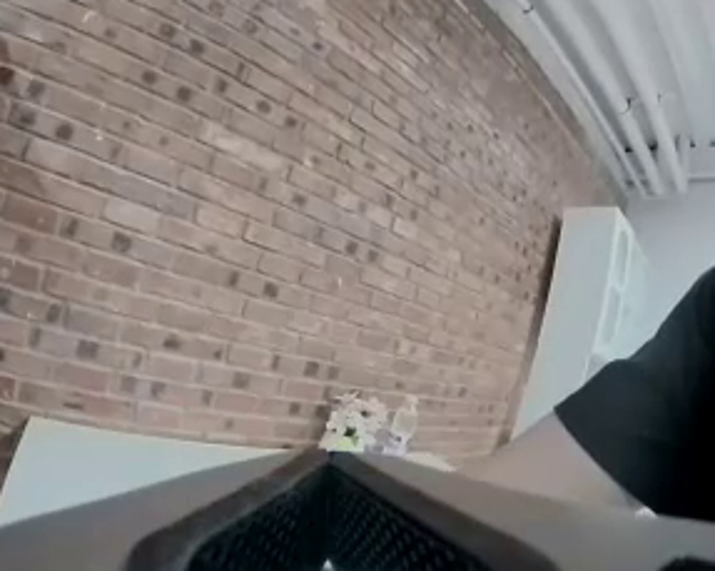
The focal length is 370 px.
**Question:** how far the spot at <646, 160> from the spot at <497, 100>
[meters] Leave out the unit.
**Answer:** 1.58

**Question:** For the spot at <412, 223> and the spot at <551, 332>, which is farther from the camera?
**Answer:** spot at <551, 332>

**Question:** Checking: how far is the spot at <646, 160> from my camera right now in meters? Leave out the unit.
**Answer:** 2.17

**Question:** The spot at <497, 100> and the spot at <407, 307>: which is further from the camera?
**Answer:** spot at <497, 100>

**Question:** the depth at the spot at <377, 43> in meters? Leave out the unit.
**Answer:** 1.03

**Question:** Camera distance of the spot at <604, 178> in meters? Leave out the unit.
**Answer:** 2.32

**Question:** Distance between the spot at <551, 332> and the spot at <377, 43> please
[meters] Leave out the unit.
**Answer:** 1.42

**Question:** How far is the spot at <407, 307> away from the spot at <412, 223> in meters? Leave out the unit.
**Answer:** 0.27

